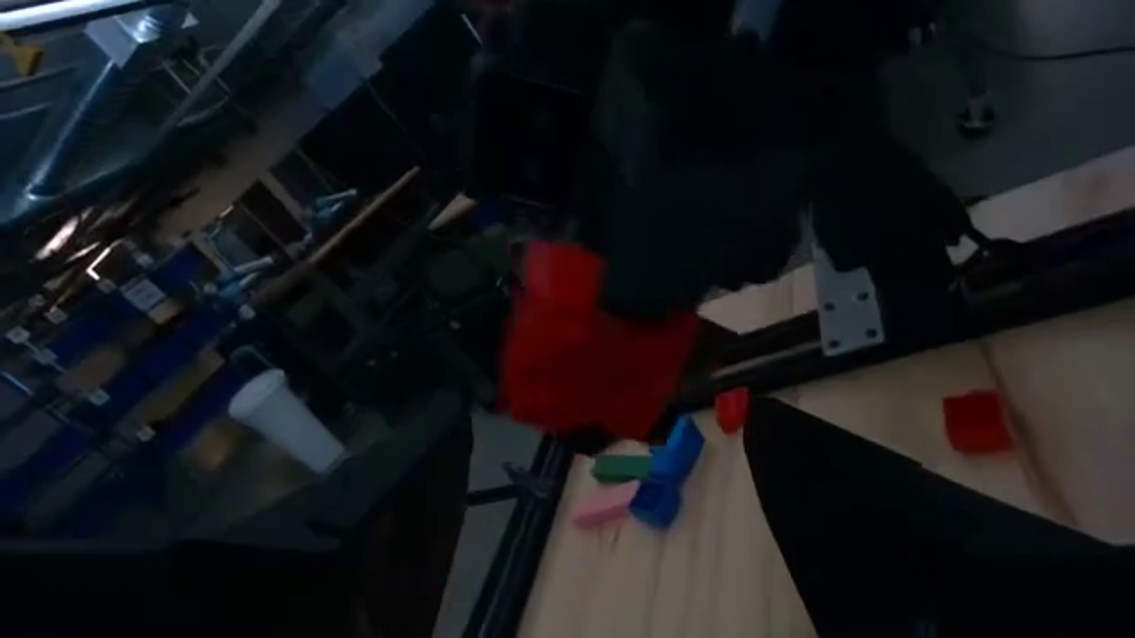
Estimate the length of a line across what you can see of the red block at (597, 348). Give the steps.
Physical size ≈ 3.5 cm
Edge pixels: (508, 321), (682, 375)
Size in pixels = sqrt((682 - 508)^2 + (375 - 321)^2) = 182 px
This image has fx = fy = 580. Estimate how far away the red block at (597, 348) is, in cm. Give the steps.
Depth = focal length * physical size / size in pixels = 580 * 3.5 / 182 = 11.2 cm
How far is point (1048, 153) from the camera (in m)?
1.812
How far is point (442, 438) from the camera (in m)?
0.083
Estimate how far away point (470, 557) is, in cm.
201.8
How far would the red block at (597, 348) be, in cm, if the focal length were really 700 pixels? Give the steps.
Depth = focal length * physical size / size in pixels = 700 * 3.5 / 182 = 13.5 cm
